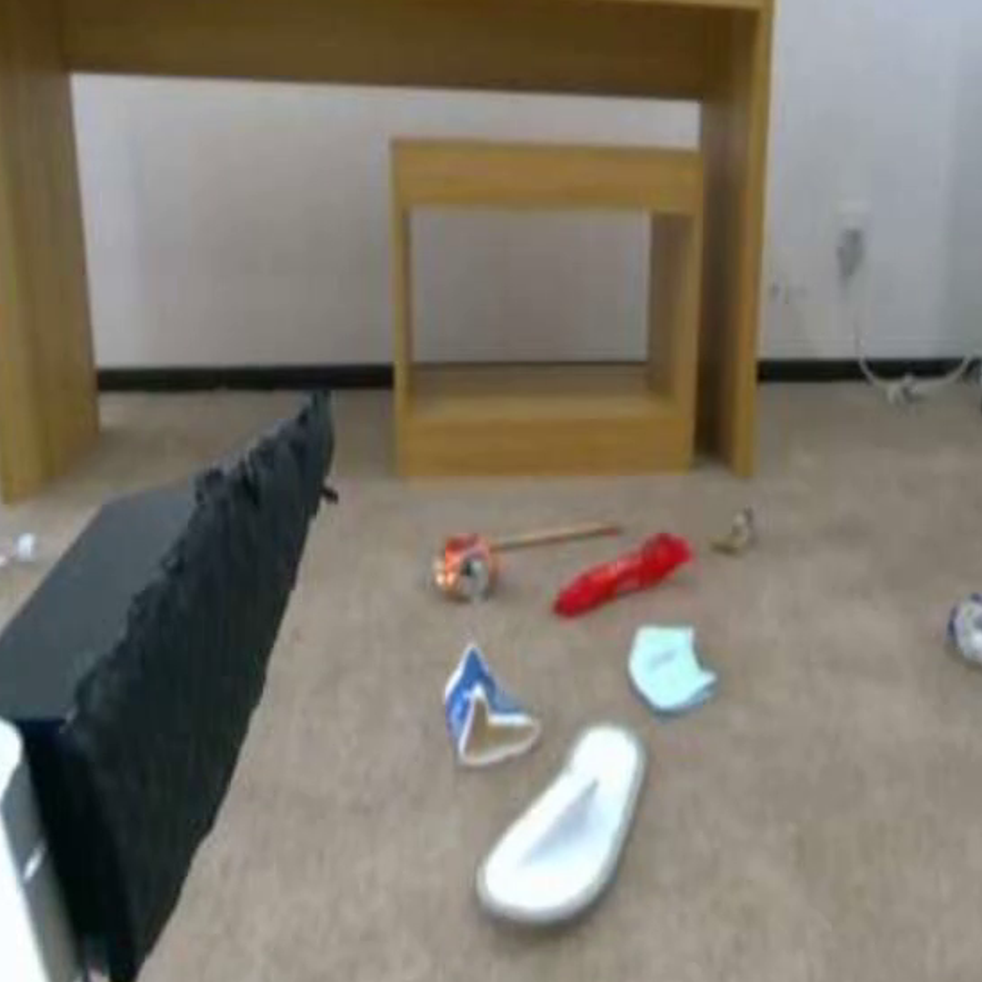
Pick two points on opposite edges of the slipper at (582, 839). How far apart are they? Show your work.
True span ≈ 9.5 cm
Edges: (533, 801), (616, 866)
Span in pixels = √((616 − 533)² + (866 − 801)²) = 105 px
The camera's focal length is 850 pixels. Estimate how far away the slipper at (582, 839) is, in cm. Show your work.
Distance = focal length × true span ÷ span in pixels = 850 × 9.5 ÷ 105 = 76.9 cm
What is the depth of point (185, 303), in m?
2.057
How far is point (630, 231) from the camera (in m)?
2.214
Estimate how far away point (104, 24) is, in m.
1.660
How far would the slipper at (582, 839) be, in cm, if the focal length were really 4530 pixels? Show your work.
Distance = focal length × true span ÷ span in pixels = 4530 × 9.5 ÷ 105 = 409.9 cm
